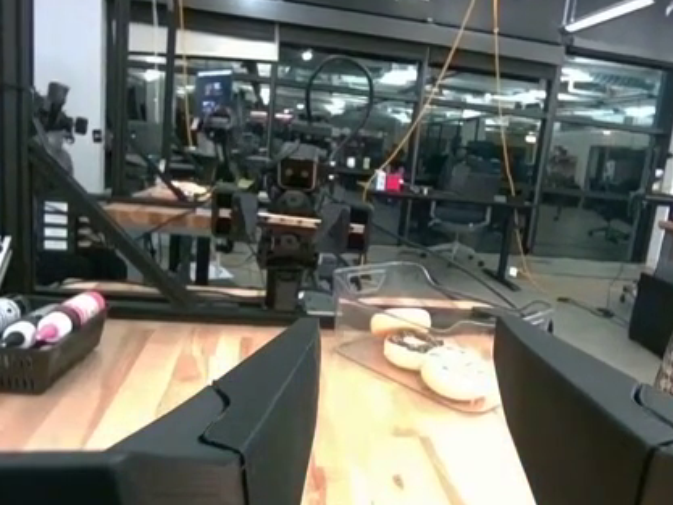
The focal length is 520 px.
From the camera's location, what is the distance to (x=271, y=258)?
764 mm

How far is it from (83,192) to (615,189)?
5209 mm

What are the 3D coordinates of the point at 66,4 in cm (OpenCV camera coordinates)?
(-171.4, -158.4, 344.7)

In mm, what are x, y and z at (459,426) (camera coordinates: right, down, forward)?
(126, 179, 530)

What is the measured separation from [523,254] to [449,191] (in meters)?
1.004

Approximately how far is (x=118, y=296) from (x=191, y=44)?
4.157m

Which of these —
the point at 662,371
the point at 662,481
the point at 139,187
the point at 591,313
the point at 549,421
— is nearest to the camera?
the point at 662,481

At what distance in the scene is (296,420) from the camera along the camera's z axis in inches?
3.29

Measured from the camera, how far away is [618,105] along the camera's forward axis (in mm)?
4791

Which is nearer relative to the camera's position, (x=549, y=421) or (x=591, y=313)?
(x=549, y=421)

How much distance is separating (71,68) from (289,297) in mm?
3420

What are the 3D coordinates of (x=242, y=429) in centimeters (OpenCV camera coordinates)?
(-1.1, 2.1, 6.3)

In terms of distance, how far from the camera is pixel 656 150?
188.73 inches

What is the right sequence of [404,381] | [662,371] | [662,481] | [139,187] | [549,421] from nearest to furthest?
[662,481]
[549,421]
[662,371]
[404,381]
[139,187]

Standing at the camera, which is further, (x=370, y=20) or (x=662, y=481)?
(x=370, y=20)

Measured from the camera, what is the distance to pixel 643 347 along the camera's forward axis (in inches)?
135.79

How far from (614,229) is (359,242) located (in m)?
5.121

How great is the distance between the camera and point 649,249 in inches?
193.44

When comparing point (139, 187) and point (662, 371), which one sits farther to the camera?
point (139, 187)

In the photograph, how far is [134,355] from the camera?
0.635 metres

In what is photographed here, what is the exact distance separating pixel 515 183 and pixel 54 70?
3.821m

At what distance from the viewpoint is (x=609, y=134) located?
4.825 m

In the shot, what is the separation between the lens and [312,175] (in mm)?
620
